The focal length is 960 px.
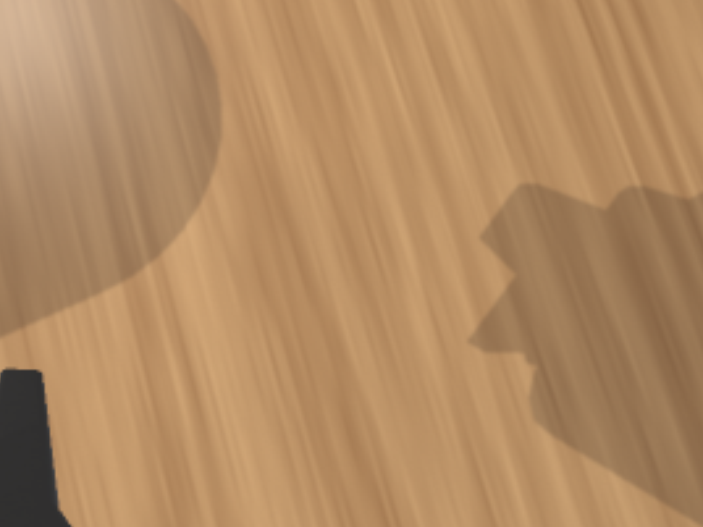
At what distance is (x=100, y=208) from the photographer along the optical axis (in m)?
0.233

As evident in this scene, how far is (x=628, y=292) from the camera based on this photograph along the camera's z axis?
0.825 ft

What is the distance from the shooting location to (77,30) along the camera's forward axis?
0.241 metres

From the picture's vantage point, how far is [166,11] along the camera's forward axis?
246 millimetres

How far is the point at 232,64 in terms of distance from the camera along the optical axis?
24.6 cm

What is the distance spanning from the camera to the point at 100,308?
0.750 ft
